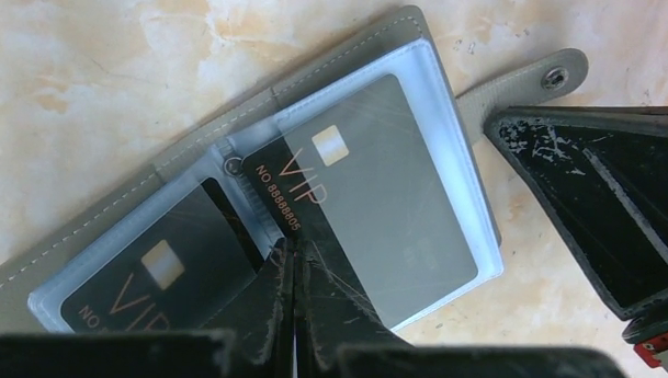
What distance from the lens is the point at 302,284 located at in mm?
107

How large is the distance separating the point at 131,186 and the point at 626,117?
0.15 m

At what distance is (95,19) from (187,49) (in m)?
0.03

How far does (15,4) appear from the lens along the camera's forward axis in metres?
0.11

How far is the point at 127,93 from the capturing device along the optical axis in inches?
5.03

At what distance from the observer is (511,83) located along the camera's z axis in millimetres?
194

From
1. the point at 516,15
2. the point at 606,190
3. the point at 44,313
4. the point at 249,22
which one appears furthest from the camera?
the point at 516,15

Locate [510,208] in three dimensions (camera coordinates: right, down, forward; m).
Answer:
(0.076, 0.009, 0.212)

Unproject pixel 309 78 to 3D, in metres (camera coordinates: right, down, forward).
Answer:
(-0.008, -0.035, 0.151)

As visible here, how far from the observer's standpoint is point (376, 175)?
0.16 metres

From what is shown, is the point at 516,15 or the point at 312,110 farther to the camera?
the point at 516,15

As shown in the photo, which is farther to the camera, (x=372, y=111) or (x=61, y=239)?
(x=372, y=111)

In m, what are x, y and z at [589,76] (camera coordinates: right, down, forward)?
(0.112, -0.050, 0.217)

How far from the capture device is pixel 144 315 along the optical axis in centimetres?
12.6

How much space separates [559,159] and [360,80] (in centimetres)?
7.7

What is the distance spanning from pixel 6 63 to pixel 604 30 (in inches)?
8.97

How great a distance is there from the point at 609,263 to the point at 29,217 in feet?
0.58

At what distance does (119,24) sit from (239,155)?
0.159ft

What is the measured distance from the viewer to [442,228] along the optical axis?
169 millimetres

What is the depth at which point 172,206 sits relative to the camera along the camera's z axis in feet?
0.42

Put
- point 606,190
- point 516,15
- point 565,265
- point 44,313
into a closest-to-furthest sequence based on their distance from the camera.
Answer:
point 44,313, point 606,190, point 516,15, point 565,265

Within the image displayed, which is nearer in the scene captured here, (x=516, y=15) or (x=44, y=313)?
(x=44, y=313)

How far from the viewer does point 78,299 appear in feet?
0.39
